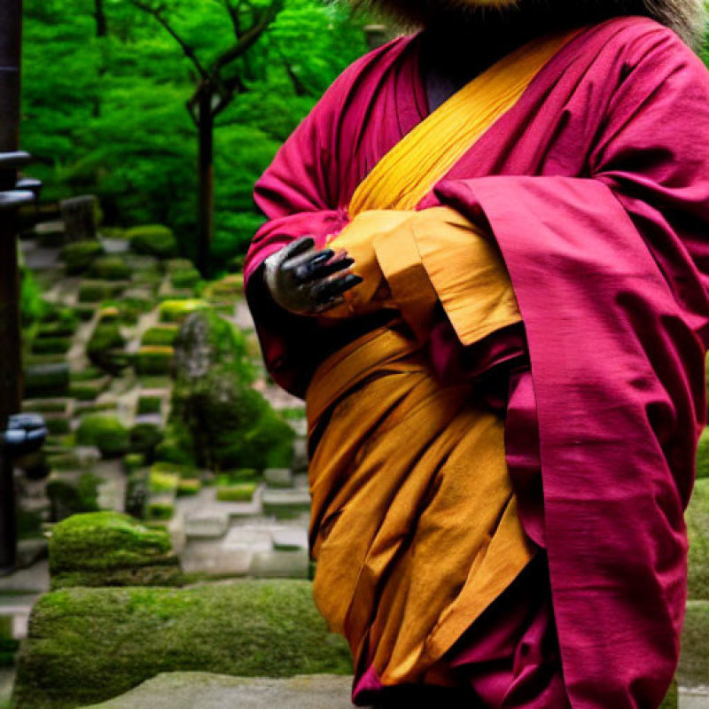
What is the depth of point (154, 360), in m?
9.297
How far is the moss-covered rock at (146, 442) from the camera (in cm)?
863.3
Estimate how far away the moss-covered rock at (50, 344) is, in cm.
958.6
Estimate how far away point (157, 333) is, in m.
9.406
